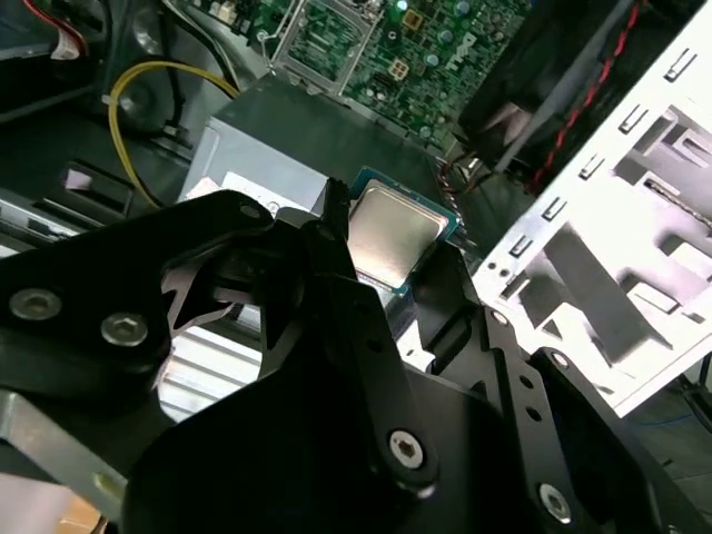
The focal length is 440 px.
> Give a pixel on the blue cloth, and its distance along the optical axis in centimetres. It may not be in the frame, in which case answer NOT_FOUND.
NOT_FOUND
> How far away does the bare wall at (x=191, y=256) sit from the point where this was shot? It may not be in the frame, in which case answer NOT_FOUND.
NOT_FOUND
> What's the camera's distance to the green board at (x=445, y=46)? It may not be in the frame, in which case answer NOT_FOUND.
about 29.7 centimetres
